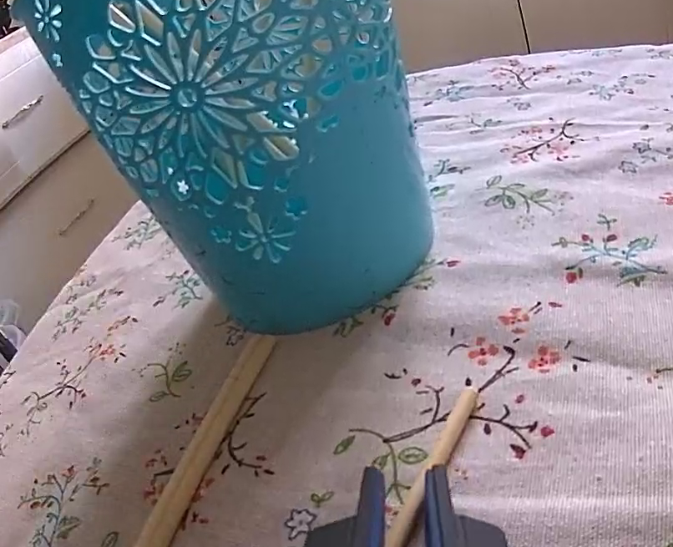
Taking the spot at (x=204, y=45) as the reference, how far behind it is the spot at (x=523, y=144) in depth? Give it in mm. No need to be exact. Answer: approx. 124 millimeters
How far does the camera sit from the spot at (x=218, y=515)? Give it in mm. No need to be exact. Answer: approx. 140 millimeters
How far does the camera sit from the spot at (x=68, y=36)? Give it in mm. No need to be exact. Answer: approx. 125 millimeters
